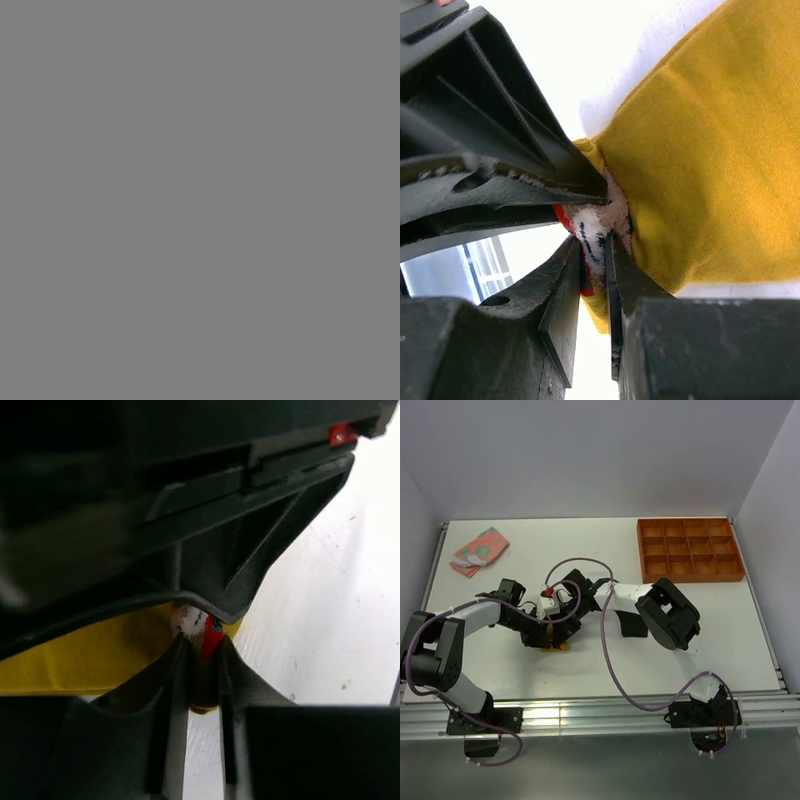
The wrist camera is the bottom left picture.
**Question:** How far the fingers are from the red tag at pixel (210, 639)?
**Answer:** The fingertips are 0.020 meters from the red tag at pixel (210, 639).

